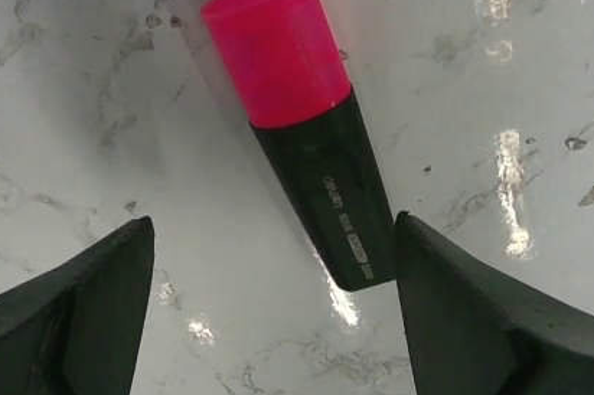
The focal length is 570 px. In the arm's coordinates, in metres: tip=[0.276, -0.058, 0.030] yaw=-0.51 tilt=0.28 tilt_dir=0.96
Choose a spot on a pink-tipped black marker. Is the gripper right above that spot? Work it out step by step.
Pink-tipped black marker: at (267, 22)
Spot straight below the gripper: (270, 176)
Offset right in the picture ≈ 0.001 m
Offset up in the picture ≈ 0.054 m
Picture right, in the arm's axes = (cos(yaw), sin(yaw)) = (cos(-0.51), sin(-0.51)) = (0.873, -0.488)
Picture up, in the arm's axes = (-sin(yaw), cos(yaw)) = (0.488, 0.873)
Move = offset right * picture right + offset up * picture up = 0.001 * (0.873, -0.488) + 0.054 * (0.488, 0.873) = (0.027, 0.047) m
New position = tip + move = (0.276, -0.058) + (0.027, 0.047) = (0.303, -0.011) m
Distance to move = sqrt(0.027^2 + 0.047^2) = 0.054 m
Lined up (within 0.02 m)? 0.054 >= 0.02, so no
